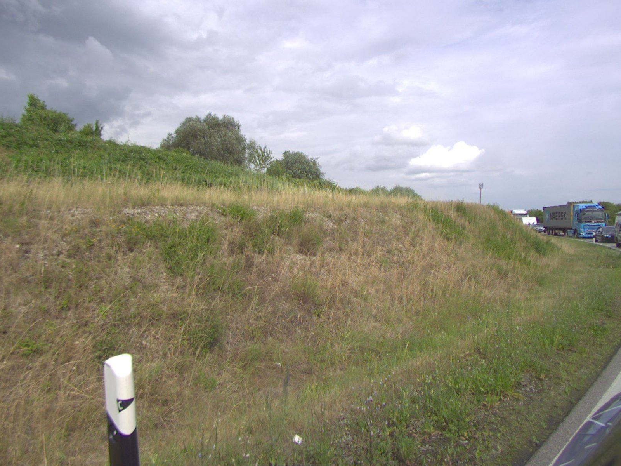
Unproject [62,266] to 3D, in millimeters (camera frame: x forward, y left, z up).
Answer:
(5168, 3431, -447)

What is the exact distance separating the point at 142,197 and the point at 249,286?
3247mm

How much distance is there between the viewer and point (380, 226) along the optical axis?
1147 cm

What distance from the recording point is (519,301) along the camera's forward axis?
29.0 feet

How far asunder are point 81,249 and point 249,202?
14.8 feet

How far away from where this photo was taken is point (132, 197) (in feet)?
26.3

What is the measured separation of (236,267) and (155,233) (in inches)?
58.0

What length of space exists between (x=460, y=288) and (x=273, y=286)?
565 cm

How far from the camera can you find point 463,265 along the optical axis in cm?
1177

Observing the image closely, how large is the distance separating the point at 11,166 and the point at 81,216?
270 inches

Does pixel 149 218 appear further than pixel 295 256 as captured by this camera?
No

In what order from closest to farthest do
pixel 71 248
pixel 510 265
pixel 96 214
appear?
pixel 71 248 → pixel 96 214 → pixel 510 265

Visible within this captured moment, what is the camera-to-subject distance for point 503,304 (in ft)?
31.6

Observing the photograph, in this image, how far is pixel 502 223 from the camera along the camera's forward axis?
22.0 metres

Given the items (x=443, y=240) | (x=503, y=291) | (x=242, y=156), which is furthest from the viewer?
(x=242, y=156)

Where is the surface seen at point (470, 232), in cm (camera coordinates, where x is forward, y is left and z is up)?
(1656, -672, 3)

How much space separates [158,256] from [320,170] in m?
72.1

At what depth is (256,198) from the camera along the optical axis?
31.6 ft

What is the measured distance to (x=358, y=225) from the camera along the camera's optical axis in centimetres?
1058

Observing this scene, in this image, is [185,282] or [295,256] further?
[295,256]

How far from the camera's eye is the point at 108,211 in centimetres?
638

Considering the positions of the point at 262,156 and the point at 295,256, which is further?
the point at 262,156

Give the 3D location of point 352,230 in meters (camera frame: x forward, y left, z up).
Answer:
(10.51, -1.12, 0.07)
